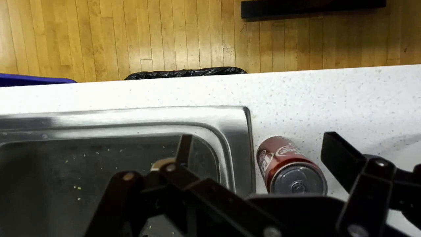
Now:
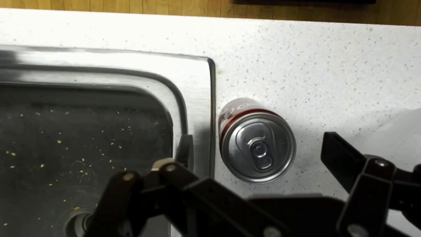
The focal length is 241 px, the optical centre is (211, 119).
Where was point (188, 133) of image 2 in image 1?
[232, 166]
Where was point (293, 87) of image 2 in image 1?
[317, 123]
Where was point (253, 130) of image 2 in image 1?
[293, 175]
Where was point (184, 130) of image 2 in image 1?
[228, 165]
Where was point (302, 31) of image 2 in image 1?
[320, 77]
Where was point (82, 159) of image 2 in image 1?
hidden
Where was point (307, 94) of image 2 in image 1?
[329, 128]
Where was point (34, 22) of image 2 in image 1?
[104, 90]
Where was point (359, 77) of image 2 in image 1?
[374, 111]
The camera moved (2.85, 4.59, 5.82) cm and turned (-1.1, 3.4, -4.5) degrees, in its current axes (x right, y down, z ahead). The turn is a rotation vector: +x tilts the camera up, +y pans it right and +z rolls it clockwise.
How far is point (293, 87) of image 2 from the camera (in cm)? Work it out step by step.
In image 1: (317, 123)
Lens distortion: small
With the camera's turn undone = (317, 123) rotated by (1.1, -3.4, 4.5) degrees = (300, 126)
Parallax in y = 126 − 87 = 39 px
Pixels from centre = 126 − 119 = 7 px
Depth = (focal length × move down − pixels from centre × move ahead) / parallax = (241 × 4.59 − 7 × 5.82) / 39 = (1106.19 − 40.74) / 39 = 1065.45 / 39 = 27.3 cm
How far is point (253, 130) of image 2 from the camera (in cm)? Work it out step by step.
In image 1: (293, 175)
Lens distortion: small
With the camera's turn undone = (293, 175) rotated by (1.1, -3.4, 4.5) degrees = (273, 175)
Parallax in y = 175 − 130 = 45 px
Pixels from centre = 175 − 119 = 56 px
Depth = (focal length × move down − pixels from centre × move ahead) / parallax = (241 × 4.59 − 56 × 5.82) / 45 = (1106.19 − 325.92) / 45 = 780.27 / 45 = 17.3 cm
